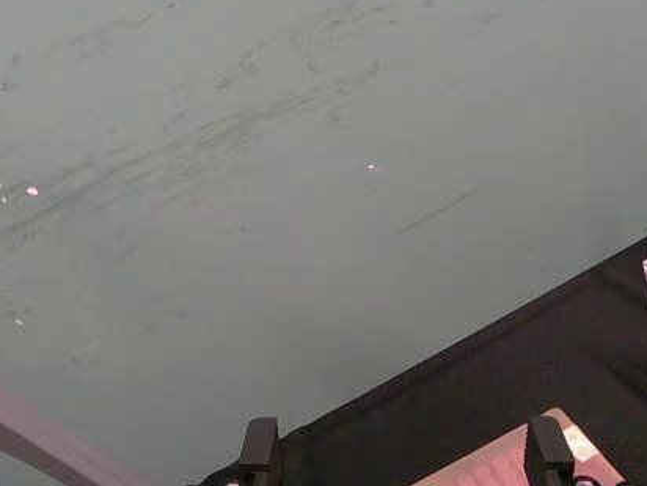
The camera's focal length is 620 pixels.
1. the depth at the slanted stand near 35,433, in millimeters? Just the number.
320
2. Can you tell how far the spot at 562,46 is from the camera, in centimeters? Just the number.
67.8
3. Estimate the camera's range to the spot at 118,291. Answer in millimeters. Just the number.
640
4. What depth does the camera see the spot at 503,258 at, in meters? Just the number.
0.740
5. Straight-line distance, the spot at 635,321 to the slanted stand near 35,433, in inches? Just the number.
15.5
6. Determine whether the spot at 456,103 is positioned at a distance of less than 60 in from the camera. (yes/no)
yes
